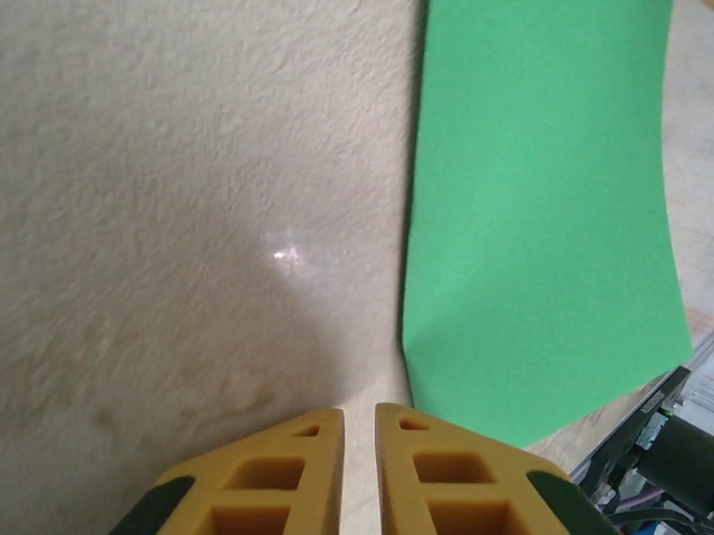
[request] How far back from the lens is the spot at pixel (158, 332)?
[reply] 64 millimetres
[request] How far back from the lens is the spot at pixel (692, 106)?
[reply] 169 millimetres
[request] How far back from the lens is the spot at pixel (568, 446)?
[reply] 265 millimetres
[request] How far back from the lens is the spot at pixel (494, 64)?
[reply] 85 millimetres
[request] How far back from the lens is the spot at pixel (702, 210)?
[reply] 246 millimetres
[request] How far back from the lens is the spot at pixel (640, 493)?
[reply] 393 millimetres
